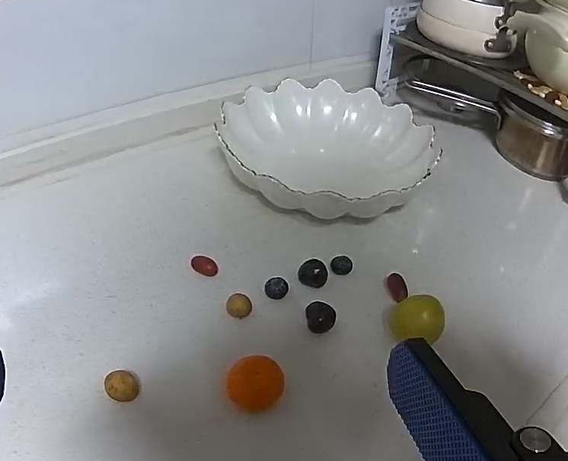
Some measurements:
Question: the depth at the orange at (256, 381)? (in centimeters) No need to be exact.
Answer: 34 cm

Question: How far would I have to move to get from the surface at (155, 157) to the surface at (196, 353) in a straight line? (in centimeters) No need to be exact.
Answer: 32 cm

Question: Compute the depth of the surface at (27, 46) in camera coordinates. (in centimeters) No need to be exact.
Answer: 47 cm

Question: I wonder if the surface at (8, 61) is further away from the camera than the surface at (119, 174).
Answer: nope

